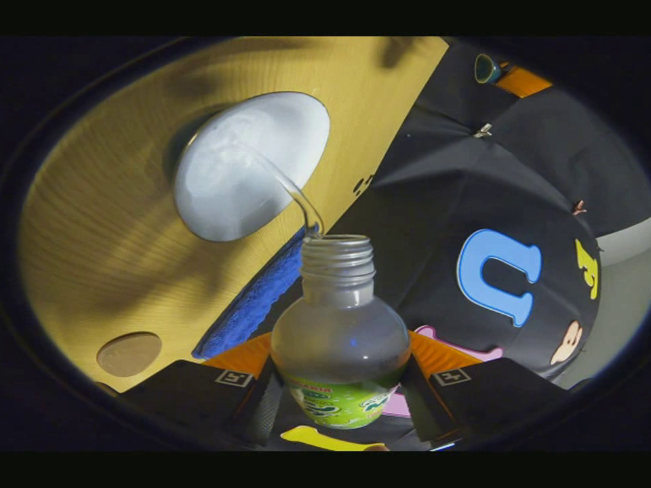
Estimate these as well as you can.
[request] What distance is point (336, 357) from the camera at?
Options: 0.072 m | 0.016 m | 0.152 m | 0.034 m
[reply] 0.072 m
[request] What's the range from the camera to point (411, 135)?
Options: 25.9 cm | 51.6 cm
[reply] 51.6 cm
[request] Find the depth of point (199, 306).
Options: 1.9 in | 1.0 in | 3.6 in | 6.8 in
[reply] 6.8 in
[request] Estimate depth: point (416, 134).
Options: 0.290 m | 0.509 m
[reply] 0.509 m
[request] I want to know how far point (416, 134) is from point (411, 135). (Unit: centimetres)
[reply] 1.9 cm
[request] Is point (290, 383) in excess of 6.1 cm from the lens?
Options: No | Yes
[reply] Yes
